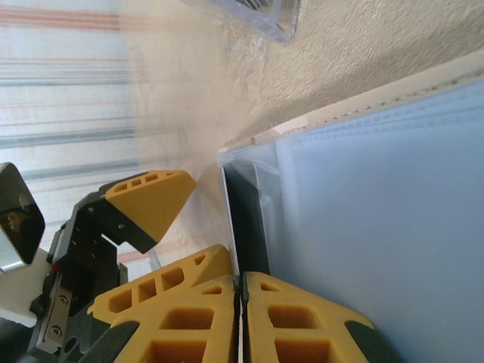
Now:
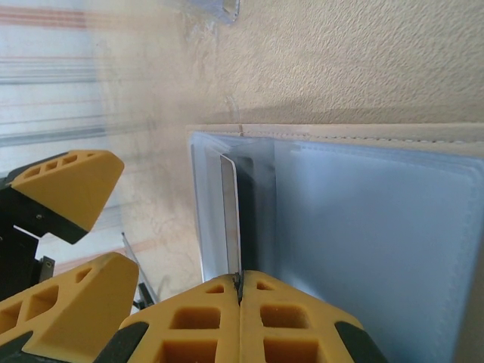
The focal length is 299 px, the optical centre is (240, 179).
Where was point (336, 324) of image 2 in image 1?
on the gripper
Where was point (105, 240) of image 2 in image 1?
hidden
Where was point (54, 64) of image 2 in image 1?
[88, 66]
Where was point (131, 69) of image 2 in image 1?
[163, 77]
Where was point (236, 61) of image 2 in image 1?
[288, 85]
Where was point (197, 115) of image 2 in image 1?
[236, 136]
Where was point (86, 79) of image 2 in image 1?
[118, 81]
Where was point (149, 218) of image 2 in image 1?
[175, 227]
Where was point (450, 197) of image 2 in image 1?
out of view
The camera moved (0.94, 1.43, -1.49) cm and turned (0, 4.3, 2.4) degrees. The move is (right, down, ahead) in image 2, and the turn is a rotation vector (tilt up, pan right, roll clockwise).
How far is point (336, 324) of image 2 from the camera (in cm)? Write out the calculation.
Match in image 1: it moves with the camera, so can't triangulate
Depth ≈ 6.2 cm
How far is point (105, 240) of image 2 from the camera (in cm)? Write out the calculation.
Match in image 1: hidden, so can't triangulate
Depth ≈ 71.3 cm
